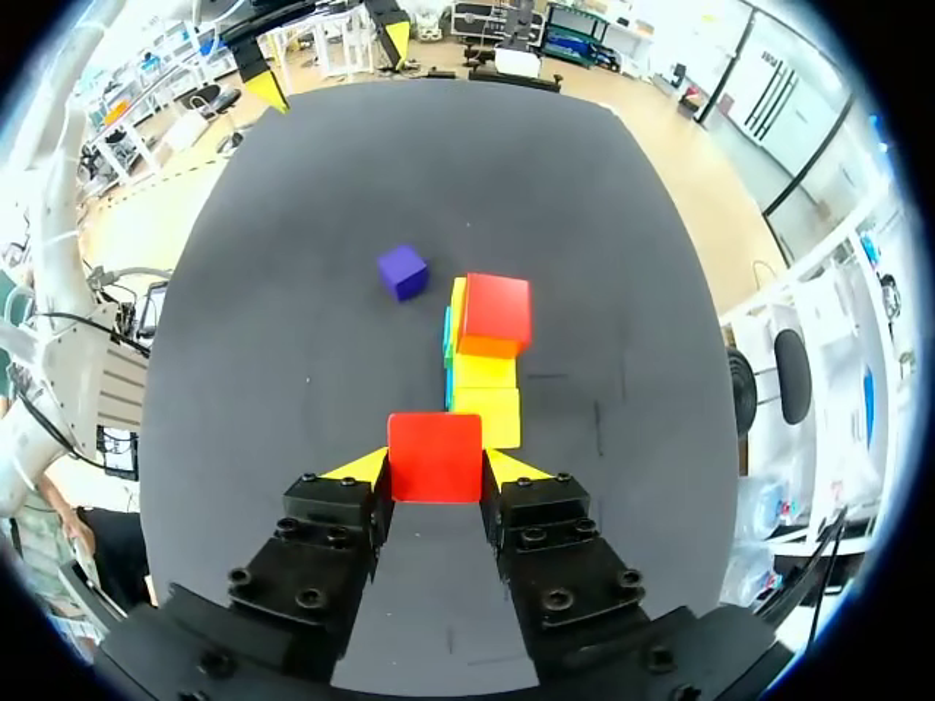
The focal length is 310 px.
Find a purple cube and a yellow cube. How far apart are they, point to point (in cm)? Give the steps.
Purple cube: pixel (403, 270), depth ≈ 23.8 cm
Yellow cube: pixel (475, 371), depth ≈ 15.2 cm
Difference in the image plane ≈ 8.5 cm
Depth difference = 23.8 - 15.2 = 8.6 cm
Distance = √(difference in the image plane² + depth difference²) = √(8.5² + 8.6²) = 12.1 cm
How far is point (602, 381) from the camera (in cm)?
24.4
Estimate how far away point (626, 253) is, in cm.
29.3
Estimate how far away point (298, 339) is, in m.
0.24
